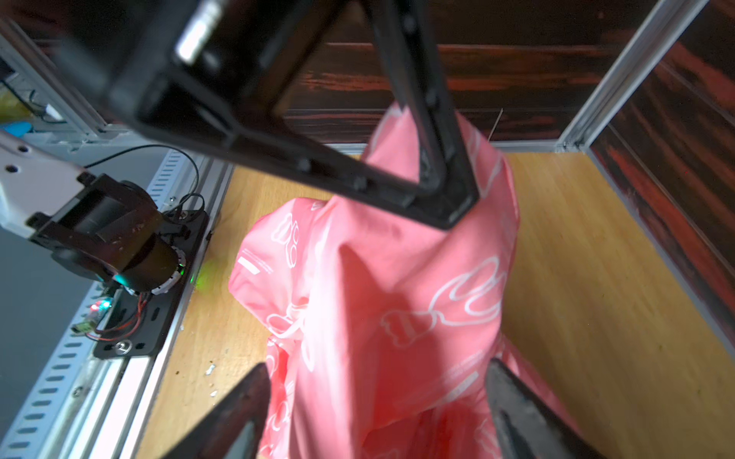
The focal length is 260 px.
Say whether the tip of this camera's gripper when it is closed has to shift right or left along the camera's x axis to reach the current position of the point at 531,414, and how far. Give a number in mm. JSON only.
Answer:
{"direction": "right", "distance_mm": 43}

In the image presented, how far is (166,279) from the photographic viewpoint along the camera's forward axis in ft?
1.108

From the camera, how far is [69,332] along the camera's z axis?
0.324 meters

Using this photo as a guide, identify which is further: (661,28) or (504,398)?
(661,28)

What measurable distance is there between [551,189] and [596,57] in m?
0.217

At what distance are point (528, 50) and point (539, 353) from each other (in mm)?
440

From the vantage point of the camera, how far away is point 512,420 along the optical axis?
78 mm

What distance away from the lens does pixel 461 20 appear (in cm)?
39.7

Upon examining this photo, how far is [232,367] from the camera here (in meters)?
0.310

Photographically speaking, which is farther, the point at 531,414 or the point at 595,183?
the point at 595,183

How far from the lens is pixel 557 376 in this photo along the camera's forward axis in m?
0.310

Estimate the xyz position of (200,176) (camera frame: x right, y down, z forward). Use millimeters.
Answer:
(-313, -88, 477)

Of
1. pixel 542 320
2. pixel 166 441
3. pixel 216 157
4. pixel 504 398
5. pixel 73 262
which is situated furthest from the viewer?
pixel 542 320

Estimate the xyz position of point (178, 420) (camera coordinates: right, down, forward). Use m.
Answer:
(-0.205, 0.194, 0.277)

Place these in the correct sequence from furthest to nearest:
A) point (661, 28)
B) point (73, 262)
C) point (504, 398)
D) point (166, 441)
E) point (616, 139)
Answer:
point (616, 139) > point (661, 28) > point (166, 441) > point (73, 262) > point (504, 398)

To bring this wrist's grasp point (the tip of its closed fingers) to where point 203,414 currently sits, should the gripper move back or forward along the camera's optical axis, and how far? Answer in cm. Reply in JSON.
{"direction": "forward", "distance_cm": 18.7}

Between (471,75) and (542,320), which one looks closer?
(542,320)

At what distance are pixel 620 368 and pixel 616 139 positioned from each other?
39.7 centimetres

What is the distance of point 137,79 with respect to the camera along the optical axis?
48 mm

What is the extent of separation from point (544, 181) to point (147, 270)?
2.095 ft

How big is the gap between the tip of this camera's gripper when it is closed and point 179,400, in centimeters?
31.6

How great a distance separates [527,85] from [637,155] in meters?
0.222

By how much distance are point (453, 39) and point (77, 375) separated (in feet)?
2.175

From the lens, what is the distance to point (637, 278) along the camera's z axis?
38.3 cm

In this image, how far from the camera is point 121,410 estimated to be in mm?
284

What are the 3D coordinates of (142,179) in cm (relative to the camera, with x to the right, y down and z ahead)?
(-41.6, -8.3, 47.1)

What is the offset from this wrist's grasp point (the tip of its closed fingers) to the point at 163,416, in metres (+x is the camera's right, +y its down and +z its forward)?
(-0.224, 0.141, 0.184)
